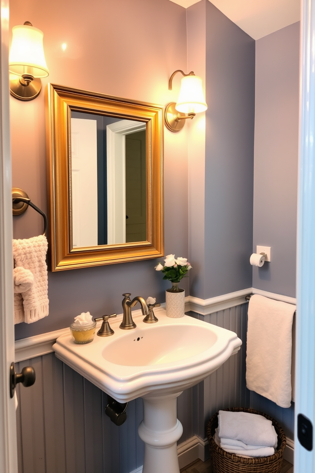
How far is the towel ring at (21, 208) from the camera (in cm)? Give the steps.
Endpoints: (13, 187), (46, 236)
Actual size ≈ 21.0 cm
Size in pixels = √((46 − 13)² + (236 − 187)²) = 59 px
Focal length ≈ 360 px
Distance = focal length × actual size ÷ size in pixels = 360 × 21.0 ÷ 59 = 128.1 cm
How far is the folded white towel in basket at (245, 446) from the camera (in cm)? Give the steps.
Endpoints: (220, 439), (266, 446)
Actual size ≈ 22.8 cm
Size in pixels = √((266 − 220)² + (446 − 439)²) = 47 px
Distance = focal length × actual size ÷ size in pixels = 360 × 22.8 ÷ 47 = 174.6 cm
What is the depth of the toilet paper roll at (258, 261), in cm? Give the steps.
Endpoints: (249, 260), (264, 260)
Actual size ≈ 8.4 cm
Size in pixels = 264 − 249 = 15 px
Distance = focal length × actual size ÷ size in pixels = 360 × 8.4 ÷ 15 = 201.6 cm
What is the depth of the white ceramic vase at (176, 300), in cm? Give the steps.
Endpoints: (175, 282), (175, 318)
Actual size ≈ 16.9 cm
Size in pixels = 318 − 282 = 36 px
Distance = focal length × actual size ÷ size in pixels = 360 × 16.9 ÷ 36 = 169.0 cm
